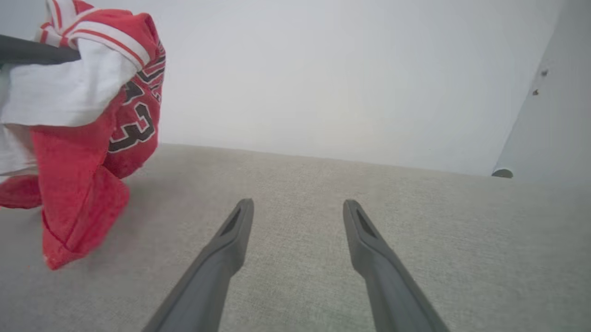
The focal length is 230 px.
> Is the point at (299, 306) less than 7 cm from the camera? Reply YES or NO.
NO
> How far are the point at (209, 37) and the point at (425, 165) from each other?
59.0 cm
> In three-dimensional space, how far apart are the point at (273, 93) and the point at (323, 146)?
18.2 cm
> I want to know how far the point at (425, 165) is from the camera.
53.2 cm
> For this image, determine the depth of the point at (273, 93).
56.1 cm
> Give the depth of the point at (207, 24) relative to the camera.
52.6 cm
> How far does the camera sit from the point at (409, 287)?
6.6 cm
